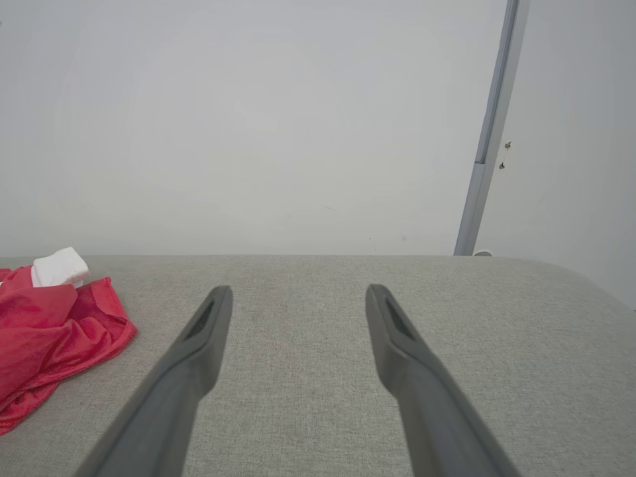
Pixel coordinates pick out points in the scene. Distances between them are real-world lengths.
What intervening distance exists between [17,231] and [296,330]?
67.4cm

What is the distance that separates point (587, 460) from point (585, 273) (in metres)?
0.656

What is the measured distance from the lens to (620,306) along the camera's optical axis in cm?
39.2

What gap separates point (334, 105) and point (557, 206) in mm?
481

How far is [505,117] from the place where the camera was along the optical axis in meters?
0.586

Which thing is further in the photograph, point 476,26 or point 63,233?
point 63,233

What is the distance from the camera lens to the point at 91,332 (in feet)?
0.902

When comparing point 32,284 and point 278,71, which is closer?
point 32,284

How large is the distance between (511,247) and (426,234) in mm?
193

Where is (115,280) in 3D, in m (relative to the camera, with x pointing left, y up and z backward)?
(0.256, -0.054, -0.392)

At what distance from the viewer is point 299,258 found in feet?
1.529

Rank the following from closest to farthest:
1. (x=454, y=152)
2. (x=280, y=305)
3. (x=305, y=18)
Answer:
(x=280, y=305), (x=305, y=18), (x=454, y=152)

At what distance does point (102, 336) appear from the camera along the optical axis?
27.3 cm

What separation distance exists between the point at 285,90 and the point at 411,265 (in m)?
0.342

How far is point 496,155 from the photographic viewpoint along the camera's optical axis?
0.615 metres

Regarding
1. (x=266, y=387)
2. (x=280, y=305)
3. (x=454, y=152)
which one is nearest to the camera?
(x=266, y=387)

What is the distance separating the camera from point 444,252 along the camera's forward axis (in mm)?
674

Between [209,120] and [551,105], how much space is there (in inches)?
23.22

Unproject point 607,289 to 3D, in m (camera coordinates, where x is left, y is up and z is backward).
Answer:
(-0.633, -0.113, -0.752)

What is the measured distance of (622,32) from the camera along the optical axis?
1.778ft

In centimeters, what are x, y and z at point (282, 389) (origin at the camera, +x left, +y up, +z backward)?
(2.8, -11.8, -25.4)

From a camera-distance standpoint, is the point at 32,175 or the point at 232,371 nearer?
the point at 232,371

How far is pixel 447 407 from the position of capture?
0.218 feet
